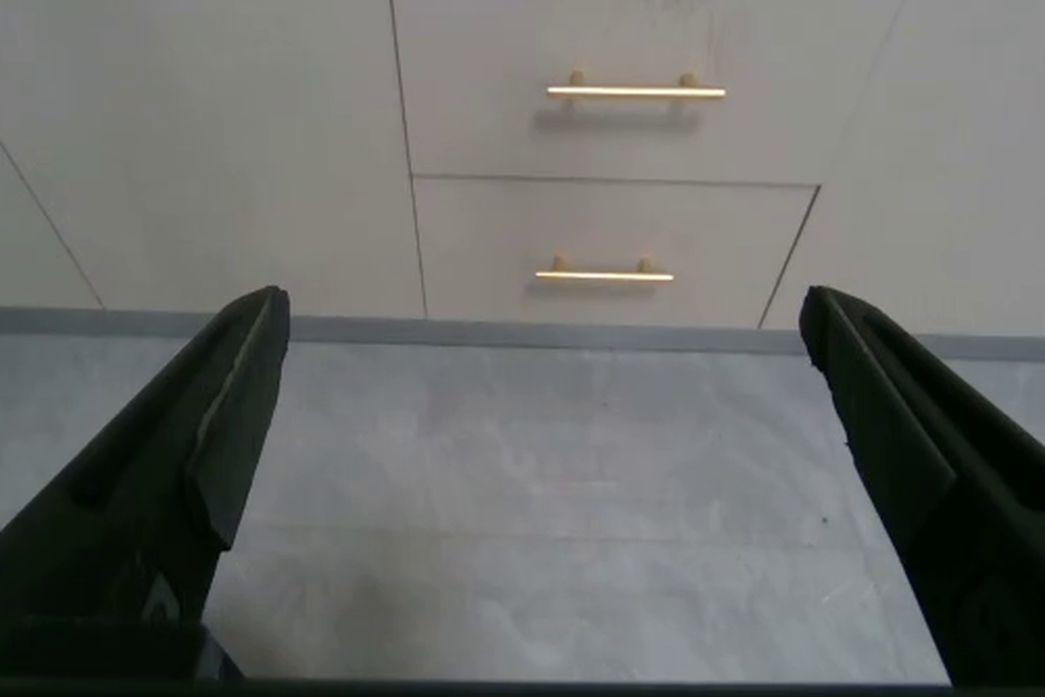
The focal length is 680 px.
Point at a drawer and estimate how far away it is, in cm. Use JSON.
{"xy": [756, 17], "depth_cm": 55.4}
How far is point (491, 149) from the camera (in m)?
0.660
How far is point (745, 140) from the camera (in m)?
0.645
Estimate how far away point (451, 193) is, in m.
0.703
